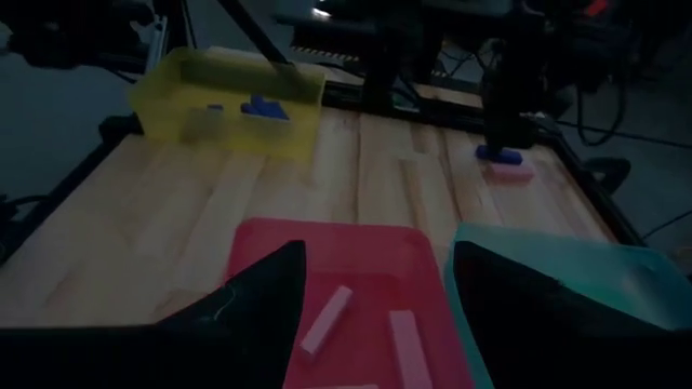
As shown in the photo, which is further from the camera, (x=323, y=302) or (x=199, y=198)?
(x=199, y=198)

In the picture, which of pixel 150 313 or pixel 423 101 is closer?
pixel 150 313

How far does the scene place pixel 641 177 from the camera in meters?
2.411

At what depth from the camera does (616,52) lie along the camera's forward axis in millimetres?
408

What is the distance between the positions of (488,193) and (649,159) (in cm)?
296.0

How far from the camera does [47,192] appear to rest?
0.389m

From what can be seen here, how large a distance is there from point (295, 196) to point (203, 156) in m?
0.144

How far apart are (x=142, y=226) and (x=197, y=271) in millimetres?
89

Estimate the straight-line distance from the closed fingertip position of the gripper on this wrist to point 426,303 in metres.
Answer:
0.248

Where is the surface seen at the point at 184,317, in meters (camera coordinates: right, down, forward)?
(-0.029, 0.022, 0.062)

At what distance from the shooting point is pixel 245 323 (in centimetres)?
6.2

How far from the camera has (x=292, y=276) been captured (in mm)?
89

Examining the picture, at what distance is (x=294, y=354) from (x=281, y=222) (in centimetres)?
11.8

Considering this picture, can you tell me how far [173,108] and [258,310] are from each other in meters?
0.468

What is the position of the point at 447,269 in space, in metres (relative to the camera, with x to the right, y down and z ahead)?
(0.110, 0.083, 0.396)

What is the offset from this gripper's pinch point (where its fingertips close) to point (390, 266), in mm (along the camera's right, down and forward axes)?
(35, 58, 273)

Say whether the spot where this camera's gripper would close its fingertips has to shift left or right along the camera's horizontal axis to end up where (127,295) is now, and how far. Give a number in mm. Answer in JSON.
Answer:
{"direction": "left", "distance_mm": 215}

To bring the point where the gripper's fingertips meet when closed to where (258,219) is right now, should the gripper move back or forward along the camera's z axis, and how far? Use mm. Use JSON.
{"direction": "forward", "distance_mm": 219}

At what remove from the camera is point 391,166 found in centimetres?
54.2

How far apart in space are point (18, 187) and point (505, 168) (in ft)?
2.160

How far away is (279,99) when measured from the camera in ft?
2.018

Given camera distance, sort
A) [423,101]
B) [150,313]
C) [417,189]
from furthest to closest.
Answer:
[423,101] > [417,189] > [150,313]

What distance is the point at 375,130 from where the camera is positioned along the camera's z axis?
61.3cm

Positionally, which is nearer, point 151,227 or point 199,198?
point 151,227

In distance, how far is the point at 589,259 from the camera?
40.8 cm

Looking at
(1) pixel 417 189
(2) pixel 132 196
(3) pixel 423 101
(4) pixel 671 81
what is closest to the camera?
(2) pixel 132 196

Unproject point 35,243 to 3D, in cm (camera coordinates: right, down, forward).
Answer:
(-30.9, 4.7, 34.2)
